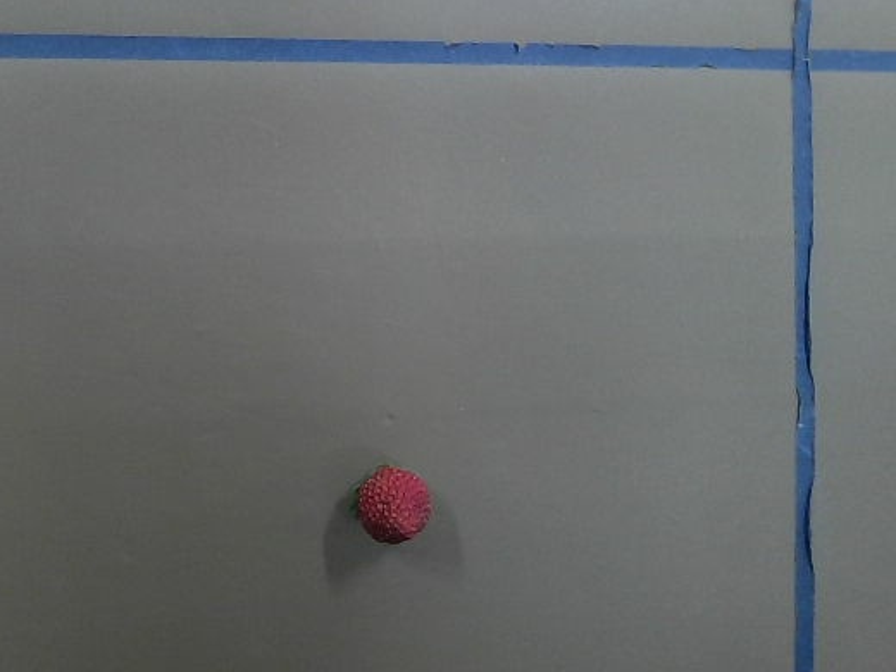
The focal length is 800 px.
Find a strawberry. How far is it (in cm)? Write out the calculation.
Position in the image: (392, 497)
Edges: (367, 531), (421, 477)
Span in pixels = sqrt((421 - 367)**2 + (531 - 477)**2) = 76 px
Actual span ~ 3.1 cm
Depth = focal length * actual span / span in pixels = 800 * 3.1 / 76 = 32.6 cm
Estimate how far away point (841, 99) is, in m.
0.37
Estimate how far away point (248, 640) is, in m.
0.34
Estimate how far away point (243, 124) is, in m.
0.34
